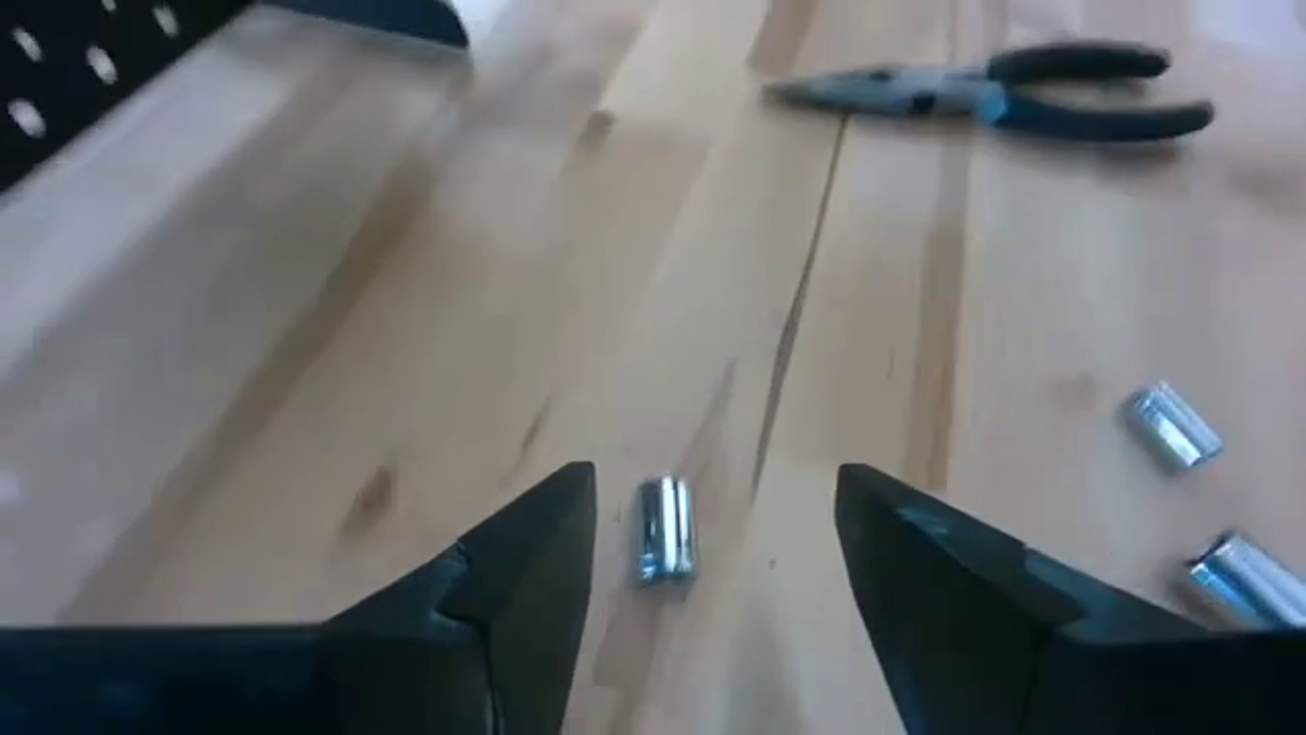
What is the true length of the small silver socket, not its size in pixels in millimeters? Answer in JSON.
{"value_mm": 23}
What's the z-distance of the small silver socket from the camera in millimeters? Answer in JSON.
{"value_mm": 145}
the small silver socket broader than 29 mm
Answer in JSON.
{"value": false}
